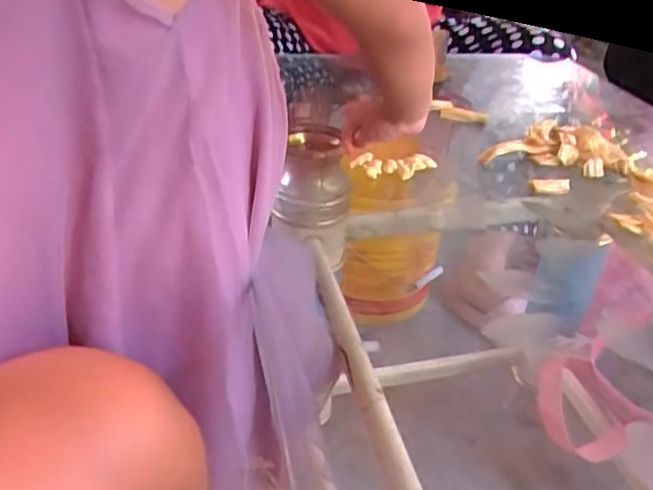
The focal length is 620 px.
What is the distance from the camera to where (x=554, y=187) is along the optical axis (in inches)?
20.52

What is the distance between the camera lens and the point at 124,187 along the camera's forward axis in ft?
1.116

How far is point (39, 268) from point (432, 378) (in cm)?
56.9

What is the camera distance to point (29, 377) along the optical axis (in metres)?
0.320

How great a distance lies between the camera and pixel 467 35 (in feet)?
3.668

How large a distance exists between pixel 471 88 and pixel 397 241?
1.094 feet

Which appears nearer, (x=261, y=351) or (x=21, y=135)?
(x=21, y=135)

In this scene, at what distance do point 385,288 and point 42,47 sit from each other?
775mm

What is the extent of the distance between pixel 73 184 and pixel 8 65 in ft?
0.214

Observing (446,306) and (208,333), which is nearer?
(208,333)

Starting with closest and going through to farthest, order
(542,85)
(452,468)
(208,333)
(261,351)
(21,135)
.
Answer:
(21,135)
(208,333)
(261,351)
(452,468)
(542,85)

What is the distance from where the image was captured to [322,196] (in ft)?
1.920

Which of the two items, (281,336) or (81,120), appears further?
(281,336)

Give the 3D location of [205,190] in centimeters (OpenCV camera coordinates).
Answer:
(-6.5, -3.0, 34.2)

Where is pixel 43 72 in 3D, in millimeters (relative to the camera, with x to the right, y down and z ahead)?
(-135, -83, 307)

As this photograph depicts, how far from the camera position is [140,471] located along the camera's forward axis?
0.318m

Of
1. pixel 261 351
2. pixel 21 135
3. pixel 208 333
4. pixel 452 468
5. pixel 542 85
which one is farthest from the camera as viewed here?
pixel 542 85

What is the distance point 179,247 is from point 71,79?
3.99 inches

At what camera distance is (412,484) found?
0.382 meters

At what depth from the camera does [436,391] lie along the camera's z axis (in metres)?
0.814

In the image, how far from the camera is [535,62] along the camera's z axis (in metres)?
0.924

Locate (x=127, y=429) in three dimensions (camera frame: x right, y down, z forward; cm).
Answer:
(-9.9, 9.2, 31.6)

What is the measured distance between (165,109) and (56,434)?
0.167 metres
